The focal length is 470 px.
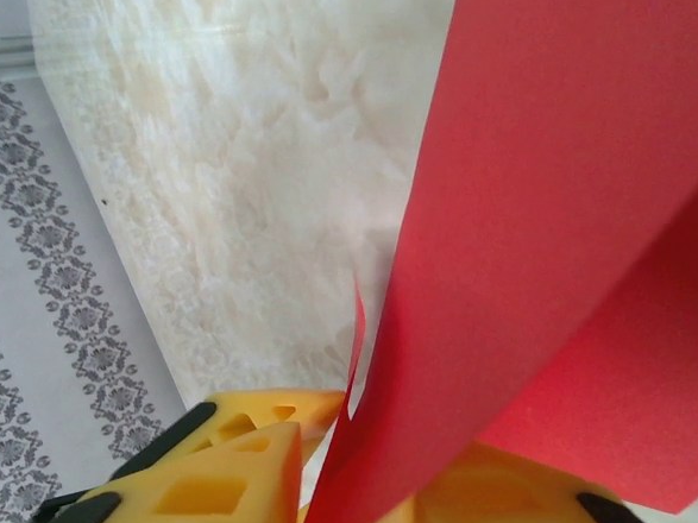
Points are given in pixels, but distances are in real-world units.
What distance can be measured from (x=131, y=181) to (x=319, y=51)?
31.1cm

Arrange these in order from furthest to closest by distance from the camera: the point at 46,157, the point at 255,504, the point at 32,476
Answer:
the point at 46,157 → the point at 32,476 → the point at 255,504

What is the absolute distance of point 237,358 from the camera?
336 millimetres

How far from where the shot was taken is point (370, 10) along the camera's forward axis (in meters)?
0.126

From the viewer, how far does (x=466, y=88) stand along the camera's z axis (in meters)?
0.105

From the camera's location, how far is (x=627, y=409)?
0.099 metres

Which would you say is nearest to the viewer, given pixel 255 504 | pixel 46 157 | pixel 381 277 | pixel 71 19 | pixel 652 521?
pixel 255 504

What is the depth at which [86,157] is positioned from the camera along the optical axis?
1.766 ft

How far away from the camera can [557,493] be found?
2.45 inches

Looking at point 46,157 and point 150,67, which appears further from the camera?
point 46,157

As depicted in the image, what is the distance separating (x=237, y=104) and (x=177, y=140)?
92 mm

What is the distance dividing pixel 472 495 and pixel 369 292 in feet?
0.367

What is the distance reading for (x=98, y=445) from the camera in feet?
1.894

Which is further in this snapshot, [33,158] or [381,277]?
[33,158]

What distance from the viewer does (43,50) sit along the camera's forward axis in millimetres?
517

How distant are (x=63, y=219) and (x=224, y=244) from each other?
1.410 ft

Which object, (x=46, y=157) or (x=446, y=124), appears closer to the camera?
(x=446, y=124)

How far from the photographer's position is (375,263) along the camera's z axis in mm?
164

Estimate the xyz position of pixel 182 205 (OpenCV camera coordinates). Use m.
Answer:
(-0.111, -0.038, 0.313)

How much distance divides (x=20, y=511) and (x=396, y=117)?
65.1 cm

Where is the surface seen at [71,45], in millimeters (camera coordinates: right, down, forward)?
(-242, -188, 405)

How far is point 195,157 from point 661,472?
0.816 feet

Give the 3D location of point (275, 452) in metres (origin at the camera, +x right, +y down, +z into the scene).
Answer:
(-0.012, 0.031, 0.075)
